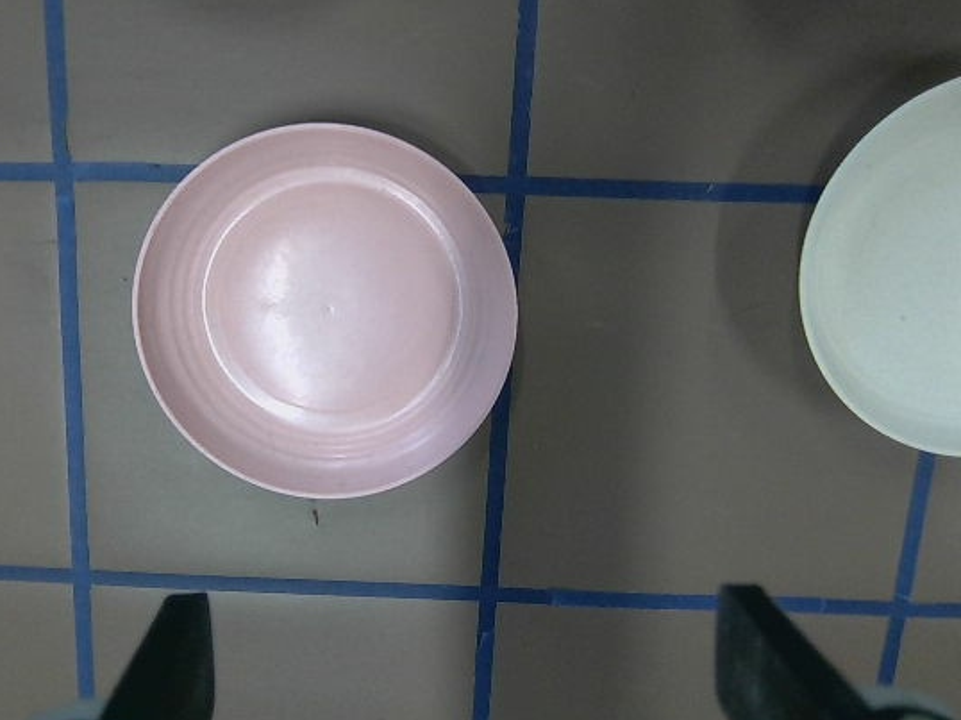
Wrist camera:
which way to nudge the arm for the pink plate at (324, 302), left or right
Going by the photo, left.
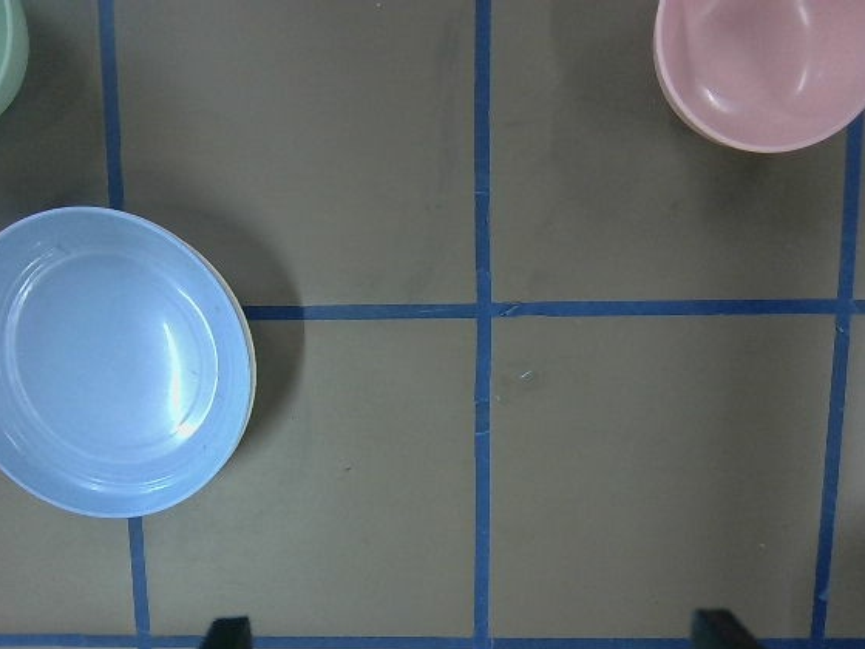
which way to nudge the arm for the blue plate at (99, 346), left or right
Going by the photo, left.
